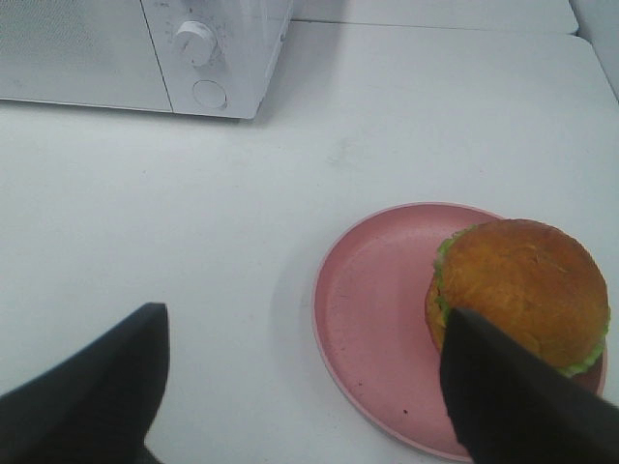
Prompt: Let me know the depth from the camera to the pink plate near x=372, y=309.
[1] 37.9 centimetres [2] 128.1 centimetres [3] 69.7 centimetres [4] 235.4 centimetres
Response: 1

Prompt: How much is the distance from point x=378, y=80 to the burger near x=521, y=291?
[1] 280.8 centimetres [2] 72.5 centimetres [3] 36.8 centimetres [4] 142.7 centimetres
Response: 3

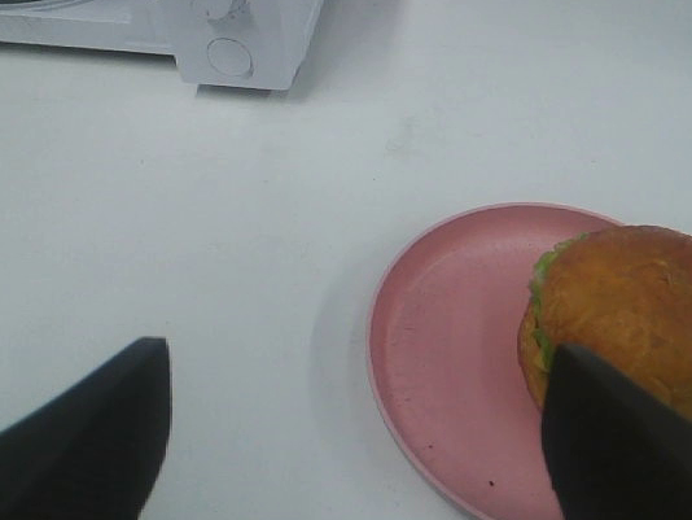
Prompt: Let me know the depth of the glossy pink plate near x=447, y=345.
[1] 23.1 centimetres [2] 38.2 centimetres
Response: 2

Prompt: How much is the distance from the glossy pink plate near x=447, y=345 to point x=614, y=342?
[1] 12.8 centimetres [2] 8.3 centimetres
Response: 1

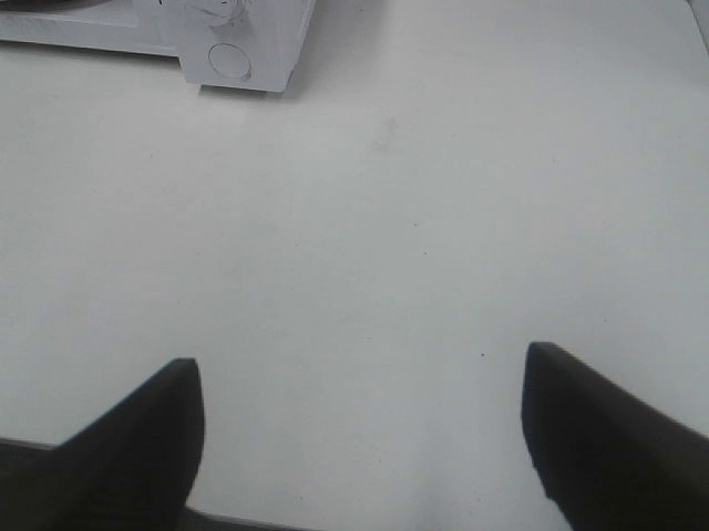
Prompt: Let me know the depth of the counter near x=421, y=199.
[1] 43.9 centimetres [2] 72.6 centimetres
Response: 1

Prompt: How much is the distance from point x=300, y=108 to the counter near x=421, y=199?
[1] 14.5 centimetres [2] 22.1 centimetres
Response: 1

